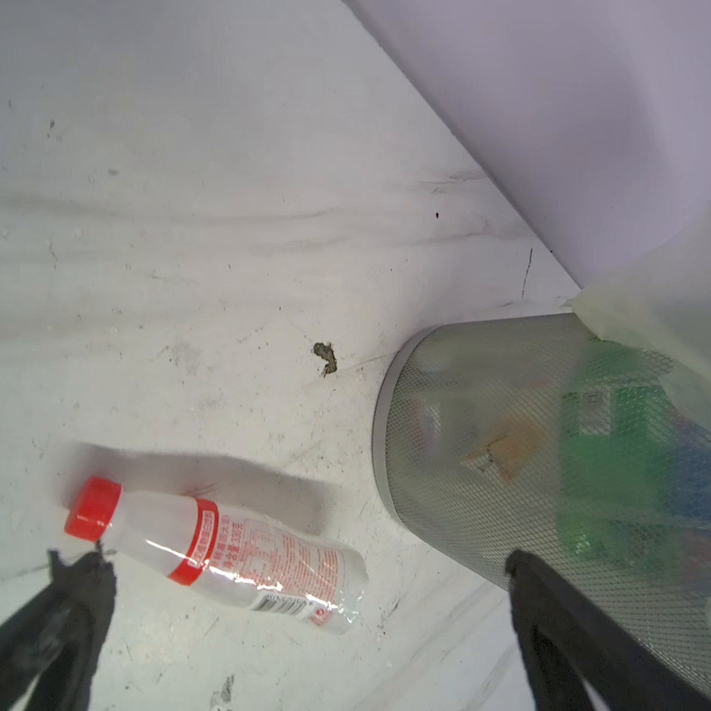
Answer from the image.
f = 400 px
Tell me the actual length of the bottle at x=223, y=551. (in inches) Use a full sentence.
The longest measurement of the bottle at x=223, y=551 is around 7.7 in.
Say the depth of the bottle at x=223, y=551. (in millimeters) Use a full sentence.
The camera sees the bottle at x=223, y=551 at a depth of 234 mm.
